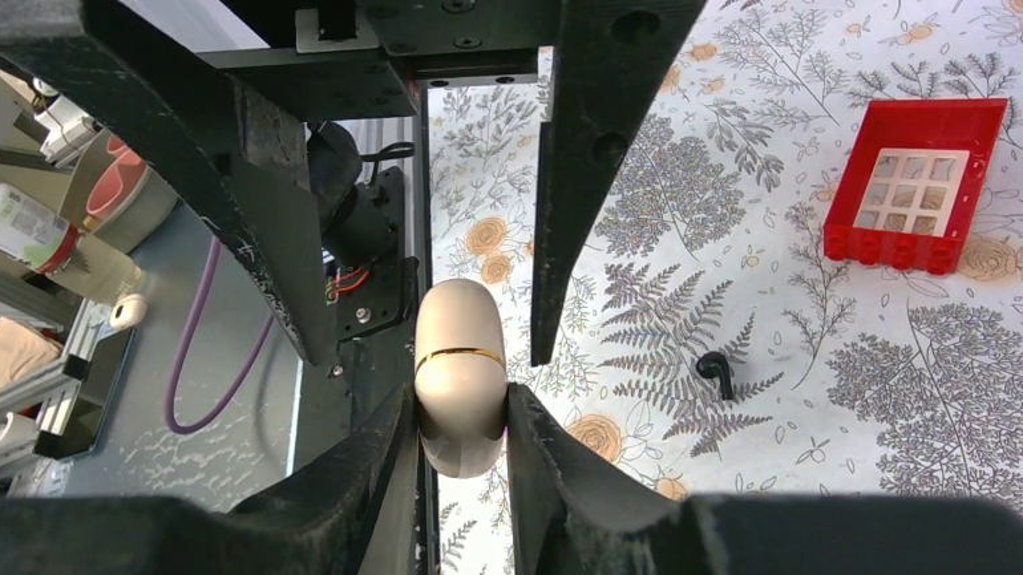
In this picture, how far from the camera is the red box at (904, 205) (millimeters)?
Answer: 343 mm, roughly.
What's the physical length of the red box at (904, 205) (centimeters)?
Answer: Around 10.2 cm long.
